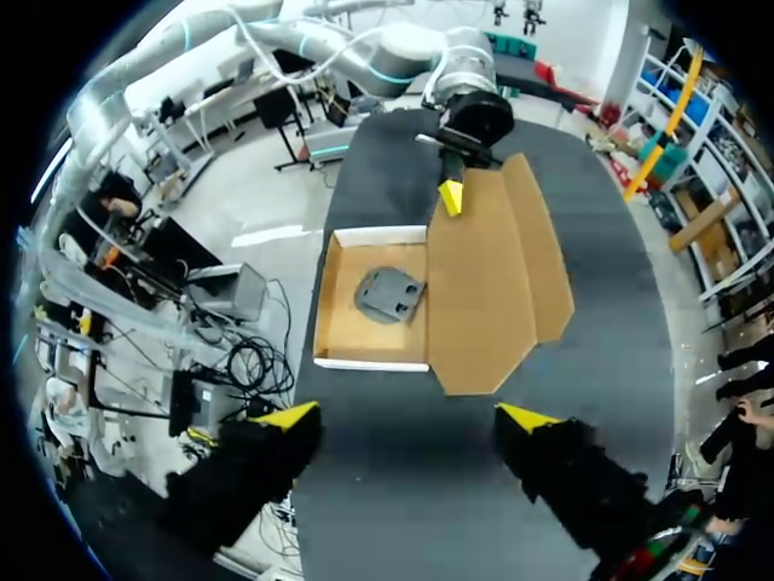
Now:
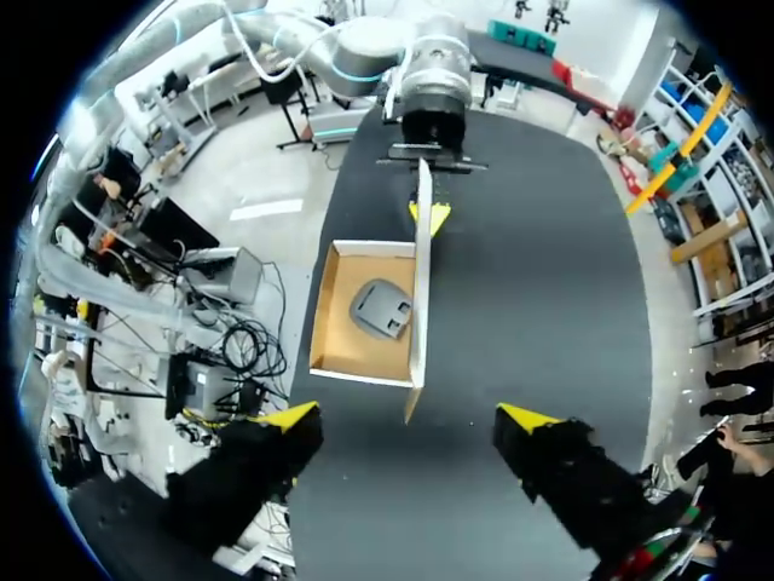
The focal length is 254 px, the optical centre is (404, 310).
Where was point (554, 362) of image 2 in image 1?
[572, 338]
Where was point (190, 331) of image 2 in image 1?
[194, 348]
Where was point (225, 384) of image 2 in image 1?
[231, 402]
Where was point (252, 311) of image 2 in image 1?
[257, 328]
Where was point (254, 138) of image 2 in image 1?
[252, 161]
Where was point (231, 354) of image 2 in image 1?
[237, 372]
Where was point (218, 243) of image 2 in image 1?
[220, 263]
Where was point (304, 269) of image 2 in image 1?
[308, 284]
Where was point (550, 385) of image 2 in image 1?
[571, 362]
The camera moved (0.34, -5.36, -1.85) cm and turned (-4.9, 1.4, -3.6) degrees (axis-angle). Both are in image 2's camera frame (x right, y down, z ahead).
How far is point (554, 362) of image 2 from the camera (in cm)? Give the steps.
Match in image 1: (572, 338)
Lens distortion: too large to triangulate
Estimated depth ≈ 35.4 cm
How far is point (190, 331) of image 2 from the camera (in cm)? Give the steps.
Match in image 1: (194, 348)
Lens distortion: too large to triangulate
Estimated depth ≈ 83.1 cm
